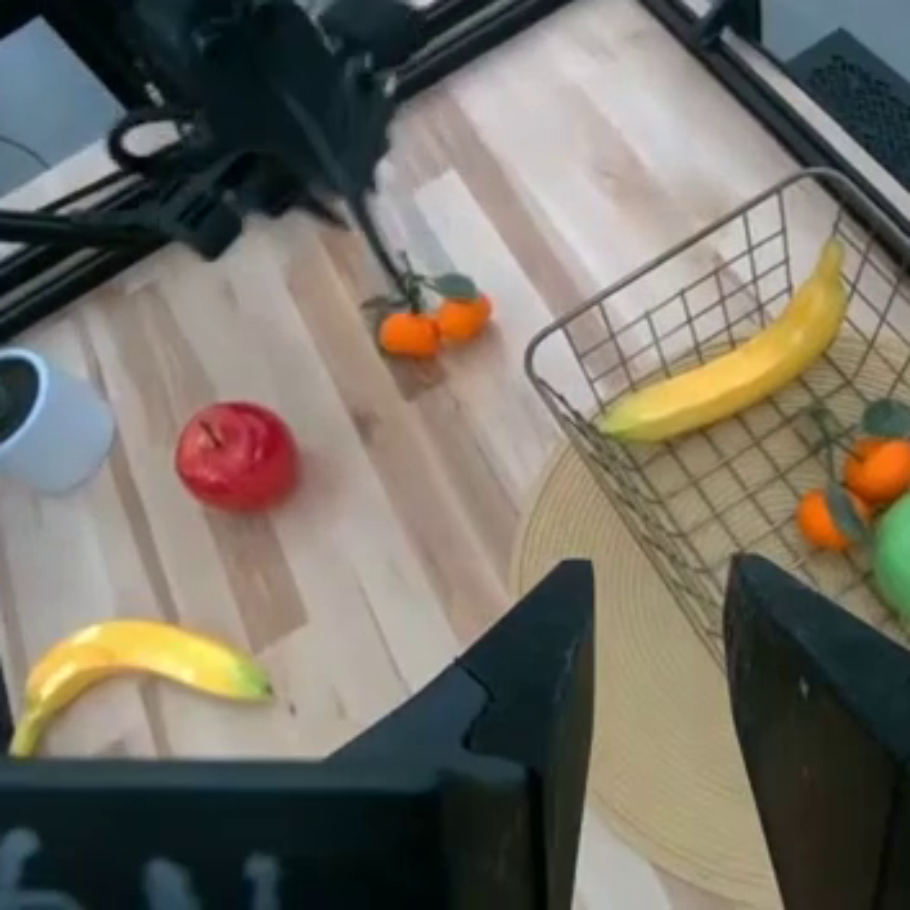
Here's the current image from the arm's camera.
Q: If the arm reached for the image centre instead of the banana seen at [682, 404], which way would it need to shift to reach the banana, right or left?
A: right
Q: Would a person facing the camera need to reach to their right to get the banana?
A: no
